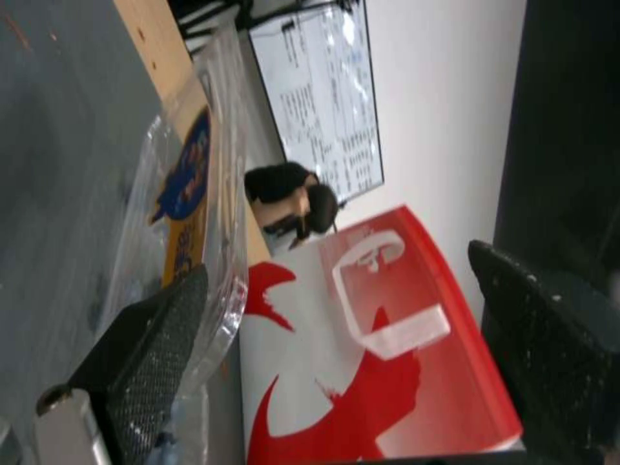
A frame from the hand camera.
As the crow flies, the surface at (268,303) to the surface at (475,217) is 4.0 meters.
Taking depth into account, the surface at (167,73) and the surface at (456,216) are 3.8 meters apart.
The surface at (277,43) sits 2.3 meters from the camera.
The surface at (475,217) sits 3.9 meters from the camera.
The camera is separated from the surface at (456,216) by 3.8 meters.
